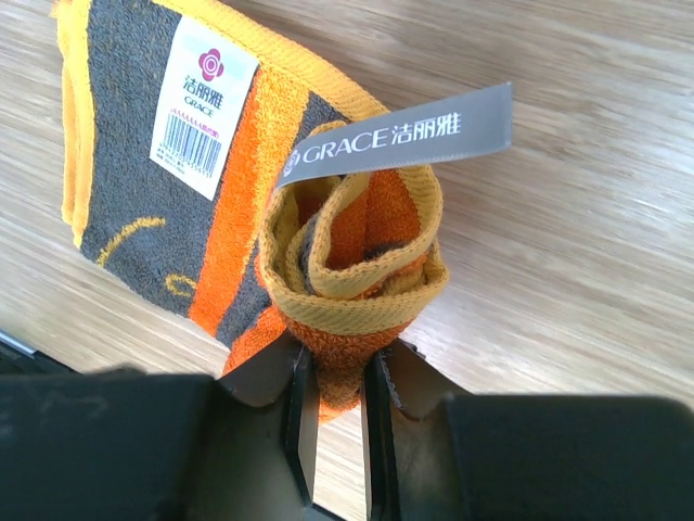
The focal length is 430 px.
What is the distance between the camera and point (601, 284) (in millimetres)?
130

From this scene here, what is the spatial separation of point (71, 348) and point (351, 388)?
0.962ft

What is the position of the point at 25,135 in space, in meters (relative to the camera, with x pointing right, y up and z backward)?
(-0.156, 0.060, -0.203)

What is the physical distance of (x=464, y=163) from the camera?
0.418 feet

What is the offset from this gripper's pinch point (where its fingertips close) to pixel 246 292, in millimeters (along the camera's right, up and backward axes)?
(-38, 5, -22)

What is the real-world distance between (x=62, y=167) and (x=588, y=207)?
22.7 cm

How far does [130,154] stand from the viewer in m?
0.16

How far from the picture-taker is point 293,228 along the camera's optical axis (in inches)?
4.53

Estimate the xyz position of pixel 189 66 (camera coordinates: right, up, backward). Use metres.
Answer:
(-0.049, 0.060, -0.130)

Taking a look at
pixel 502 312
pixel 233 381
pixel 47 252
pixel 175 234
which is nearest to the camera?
pixel 233 381

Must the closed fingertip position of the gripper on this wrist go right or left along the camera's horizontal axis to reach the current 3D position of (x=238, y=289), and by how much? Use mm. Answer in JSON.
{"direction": "left", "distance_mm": 42}

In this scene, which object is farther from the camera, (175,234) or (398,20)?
(175,234)

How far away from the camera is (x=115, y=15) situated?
13.5 centimetres

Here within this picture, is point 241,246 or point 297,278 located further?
point 241,246

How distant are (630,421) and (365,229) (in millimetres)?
84

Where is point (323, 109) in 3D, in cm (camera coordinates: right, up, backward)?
(-0.7, 4.3, -12.2)

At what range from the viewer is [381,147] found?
0.09m

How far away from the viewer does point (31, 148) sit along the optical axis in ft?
0.68

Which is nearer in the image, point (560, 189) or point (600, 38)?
point (600, 38)

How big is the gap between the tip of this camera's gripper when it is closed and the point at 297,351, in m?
0.05

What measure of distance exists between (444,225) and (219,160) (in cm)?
7.8

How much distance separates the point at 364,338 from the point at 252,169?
7.2 centimetres

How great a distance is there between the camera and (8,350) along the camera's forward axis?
35.6 cm

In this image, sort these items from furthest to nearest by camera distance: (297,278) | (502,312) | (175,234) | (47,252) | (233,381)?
(47,252) → (175,234) → (502,312) → (297,278) → (233,381)

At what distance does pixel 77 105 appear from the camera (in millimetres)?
160

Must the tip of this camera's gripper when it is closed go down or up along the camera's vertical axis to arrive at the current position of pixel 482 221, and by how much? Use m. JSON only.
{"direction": "up", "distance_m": 0.030}

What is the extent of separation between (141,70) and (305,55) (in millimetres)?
59
